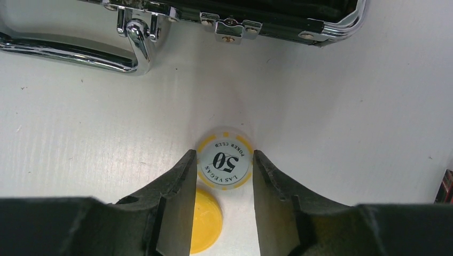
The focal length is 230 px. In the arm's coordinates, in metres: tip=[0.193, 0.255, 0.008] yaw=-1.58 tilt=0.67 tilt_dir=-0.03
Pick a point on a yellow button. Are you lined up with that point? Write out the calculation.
Yellow button: pixel (207, 228)
Spot straight below the gripper: (226, 154)
Error right in the picture ~ -0.014 m
Error up in the picture ~ -0.053 m
Picture right, in the arm's axes = (cos(yaw), sin(yaw)) = (cos(-1.58), sin(-1.58)) = (-0.009, -1.000)
Picture up, in the arm's axes = (-sin(yaw), cos(yaw)) = (1.000, -0.009)
Move = error right * picture right + error up * picture up = -0.014 * (-0.009, -1.000) + (-0.053) * (1.000, -0.009) = (-0.053, 0.014) m
Goal = tip + move = (0.193, 0.255) + (-0.053, 0.014) = (0.140, 0.269) m
Length of the move = sqrt((-0.053)**2 + 0.014**2) = 0.055 m
Lined up (within 0.02 m)? 0.055 >= 0.02, so no
